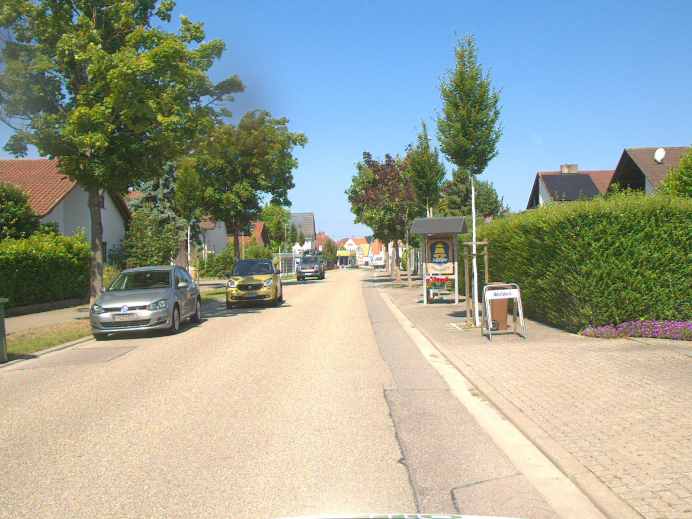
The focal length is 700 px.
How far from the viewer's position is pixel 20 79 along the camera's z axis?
1841 centimetres

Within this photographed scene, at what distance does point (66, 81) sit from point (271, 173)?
908 inches

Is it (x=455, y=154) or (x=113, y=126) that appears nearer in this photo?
(x=455, y=154)

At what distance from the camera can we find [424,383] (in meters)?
8.59

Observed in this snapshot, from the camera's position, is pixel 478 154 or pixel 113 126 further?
pixel 113 126

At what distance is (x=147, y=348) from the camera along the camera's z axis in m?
12.9

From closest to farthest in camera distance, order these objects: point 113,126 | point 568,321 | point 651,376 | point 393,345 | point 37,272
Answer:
point 651,376, point 393,345, point 568,321, point 113,126, point 37,272

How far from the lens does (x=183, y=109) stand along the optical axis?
16.8 m

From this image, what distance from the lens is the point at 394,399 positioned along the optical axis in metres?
7.67

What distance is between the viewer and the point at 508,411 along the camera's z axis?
7.00 meters

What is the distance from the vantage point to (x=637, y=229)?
12.6 metres

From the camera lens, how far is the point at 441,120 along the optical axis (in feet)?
49.1

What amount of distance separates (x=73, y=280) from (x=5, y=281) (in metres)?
5.07

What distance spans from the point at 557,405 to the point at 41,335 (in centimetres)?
1260

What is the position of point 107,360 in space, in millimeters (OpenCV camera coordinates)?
(-3862, 1561, 11434)

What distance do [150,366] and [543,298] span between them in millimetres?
8757

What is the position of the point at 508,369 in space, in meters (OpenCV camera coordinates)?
(2.21, 1.42, 9.44)

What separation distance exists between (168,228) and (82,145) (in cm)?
2748

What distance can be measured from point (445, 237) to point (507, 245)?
4631 mm

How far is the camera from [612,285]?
12618mm

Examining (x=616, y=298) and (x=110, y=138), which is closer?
(x=616, y=298)

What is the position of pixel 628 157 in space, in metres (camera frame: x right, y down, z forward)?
(20.88, -7.22, 50.94)

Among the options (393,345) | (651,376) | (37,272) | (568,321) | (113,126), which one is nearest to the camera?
(651,376)
